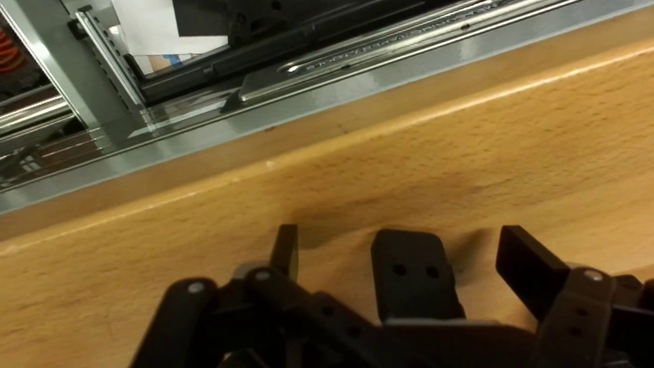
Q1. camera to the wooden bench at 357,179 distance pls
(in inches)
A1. 6.0 in.

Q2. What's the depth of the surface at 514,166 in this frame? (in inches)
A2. About 6.1 in from the camera.

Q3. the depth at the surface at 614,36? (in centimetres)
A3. It's 14.5 cm away.

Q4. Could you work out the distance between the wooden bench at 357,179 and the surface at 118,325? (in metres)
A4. About 0.142 m.

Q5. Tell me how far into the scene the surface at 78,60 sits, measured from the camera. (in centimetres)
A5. Estimated at 31.9 cm.

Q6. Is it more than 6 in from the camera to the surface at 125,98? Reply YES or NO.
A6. YES

